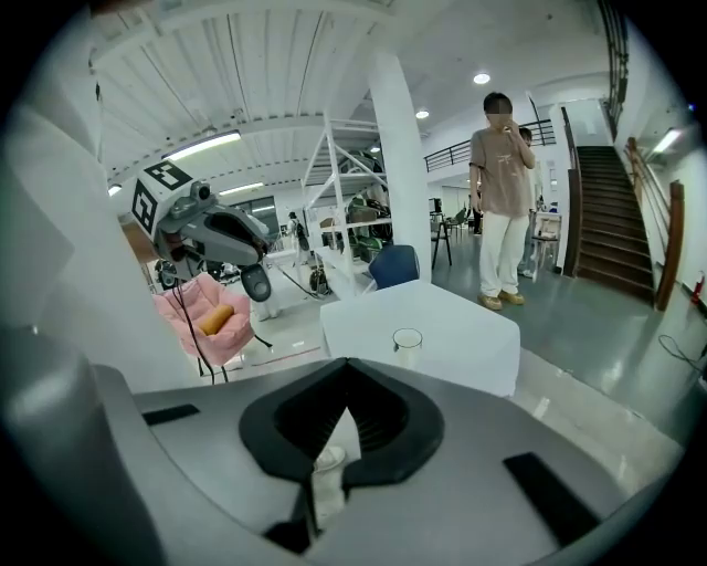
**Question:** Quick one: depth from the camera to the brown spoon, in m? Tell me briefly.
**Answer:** No brown spoon in view, so I can't say.

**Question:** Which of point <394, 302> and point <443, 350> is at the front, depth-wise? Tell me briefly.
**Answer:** Should be point <443, 350>.

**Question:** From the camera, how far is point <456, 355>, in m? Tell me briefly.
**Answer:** Looks like 0.43 m.

